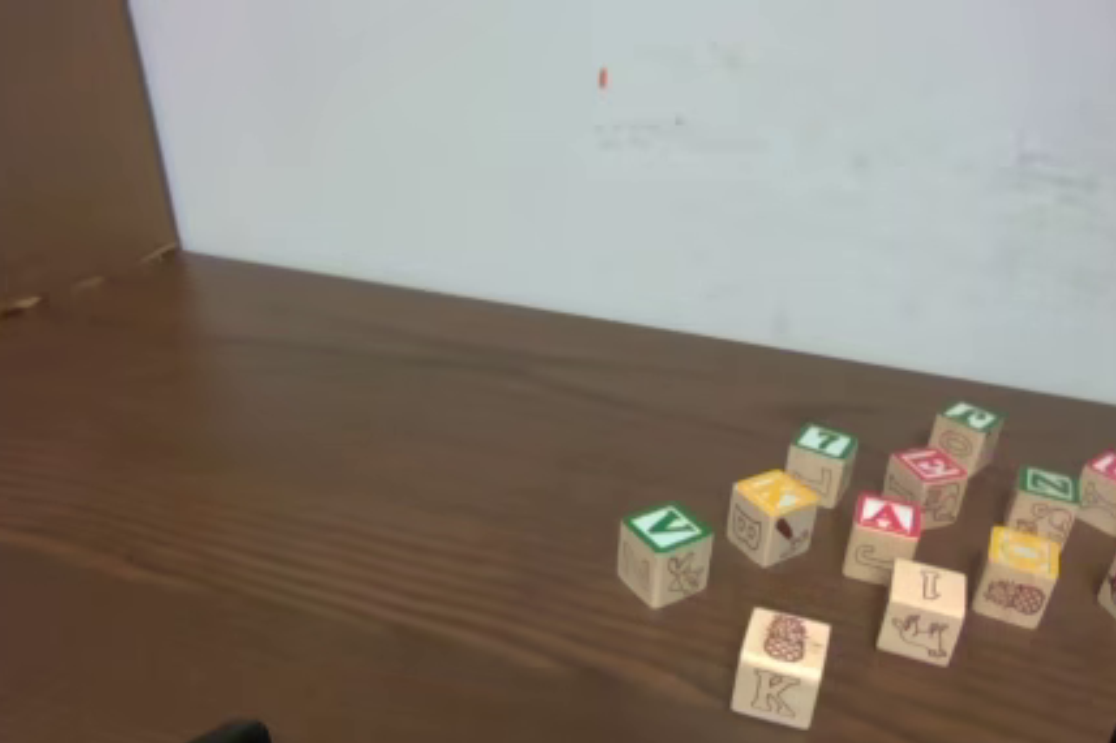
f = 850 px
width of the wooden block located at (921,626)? about 0.028 metres
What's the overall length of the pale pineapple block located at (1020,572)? about 0.041 metres
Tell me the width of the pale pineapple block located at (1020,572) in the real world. about 0.029 metres
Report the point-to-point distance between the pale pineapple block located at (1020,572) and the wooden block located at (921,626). about 0.057 metres
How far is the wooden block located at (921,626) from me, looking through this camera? about 0.345 metres
